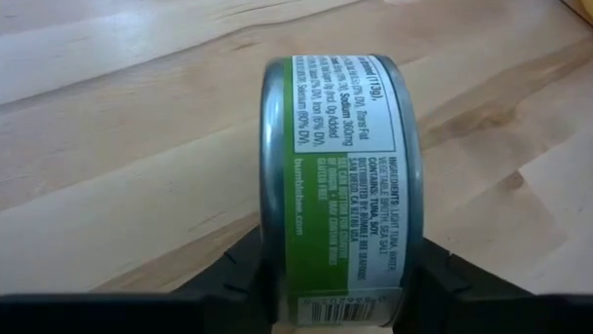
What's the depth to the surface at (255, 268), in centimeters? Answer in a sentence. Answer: The surface at (255, 268) has a depth from the camera of 7 cm.
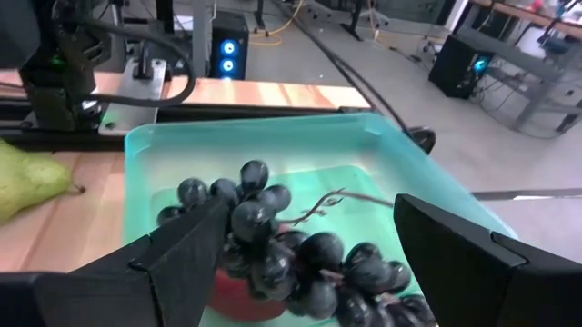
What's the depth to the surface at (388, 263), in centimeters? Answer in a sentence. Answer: The surface at (388, 263) has a depth from the camera of 15 cm.
